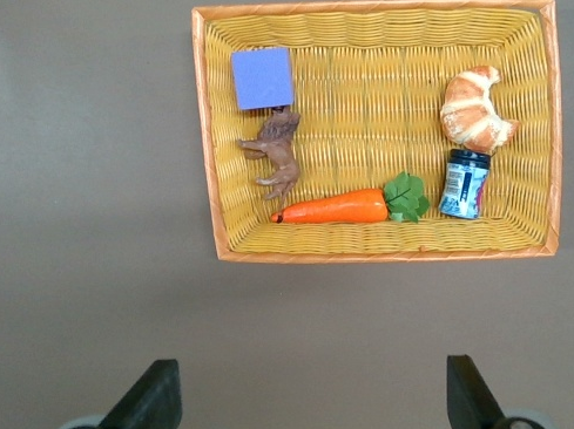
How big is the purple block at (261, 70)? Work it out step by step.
True size ≈ 6.1 cm
Edge pixels: (259, 49), (265, 107)
Size in the image = √((265 - 259)² + (107 - 49)²) = 58 px
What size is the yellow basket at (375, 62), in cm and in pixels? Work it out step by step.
True size ≈ 39.3 cm
Edge pixels: (201, 136), (560, 125)
Size in the image = √((560 - 201)² + (136 - 125)²) = 359 px
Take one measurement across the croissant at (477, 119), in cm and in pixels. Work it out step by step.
True size ≈ 9.7 cm
Edge pixels: (460, 74), (491, 152)
Size in the image = √((491 - 460)² + (152 - 74)²) = 84 px
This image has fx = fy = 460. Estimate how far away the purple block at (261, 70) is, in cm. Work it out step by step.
Distance = focal length · true size / size in the image = 460 · 6.1 / 58 = 48.4 cm
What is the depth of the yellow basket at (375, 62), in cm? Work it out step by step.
Distance = focal length · true size / size in the image = 460 · 39.3 / 359 = 50.4 cm
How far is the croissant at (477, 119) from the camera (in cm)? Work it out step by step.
Distance = focal length · true size / size in the image = 460 · 9.7 / 84 = 53.1 cm
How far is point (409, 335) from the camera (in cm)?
59.3
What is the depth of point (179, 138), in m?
0.568
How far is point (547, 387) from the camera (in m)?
0.598
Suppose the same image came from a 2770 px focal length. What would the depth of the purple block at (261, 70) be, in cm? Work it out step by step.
Distance = focal length · true size / size in the image = 2770 · 6.1 / 58 = 291.3 cm
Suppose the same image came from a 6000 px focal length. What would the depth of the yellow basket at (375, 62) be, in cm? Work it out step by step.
Distance = focal length · true size / size in the image = 6000 · 39.3 / 359 = 656.8 cm
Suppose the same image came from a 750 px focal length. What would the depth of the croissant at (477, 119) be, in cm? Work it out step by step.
Distance = focal length · true size / size in the image = 750 · 9.7 / 84 = 86.6 cm
